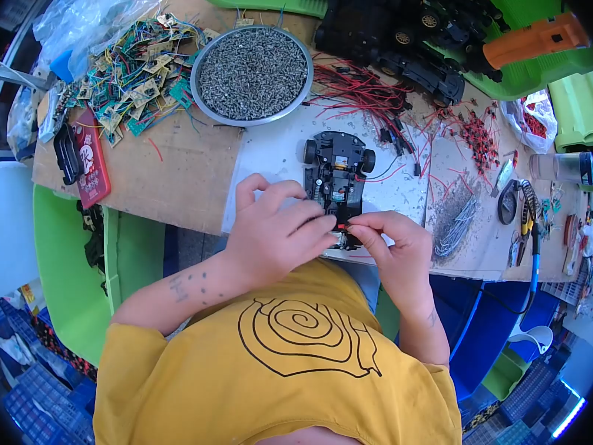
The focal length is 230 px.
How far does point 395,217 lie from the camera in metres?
0.212

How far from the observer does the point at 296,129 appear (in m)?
0.276

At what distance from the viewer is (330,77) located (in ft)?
0.858

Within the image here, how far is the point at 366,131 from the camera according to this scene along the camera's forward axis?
0.282 metres

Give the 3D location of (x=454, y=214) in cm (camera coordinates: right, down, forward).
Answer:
(26.0, -1.0, 30.9)

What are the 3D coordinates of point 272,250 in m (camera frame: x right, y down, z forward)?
(-0.021, 0.025, 0.196)

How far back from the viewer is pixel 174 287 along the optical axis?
23.0cm

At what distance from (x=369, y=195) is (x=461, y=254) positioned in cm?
21.4

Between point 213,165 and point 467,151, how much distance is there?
1.328ft

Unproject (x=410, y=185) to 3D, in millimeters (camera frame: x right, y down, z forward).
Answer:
(166, -52, 298)

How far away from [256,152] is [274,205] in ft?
0.359

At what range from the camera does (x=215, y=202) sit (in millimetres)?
283

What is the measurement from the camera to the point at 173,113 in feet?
0.835

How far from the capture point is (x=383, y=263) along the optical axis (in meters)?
0.223

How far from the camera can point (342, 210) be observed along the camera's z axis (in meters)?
0.281

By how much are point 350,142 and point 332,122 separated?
0.137 feet
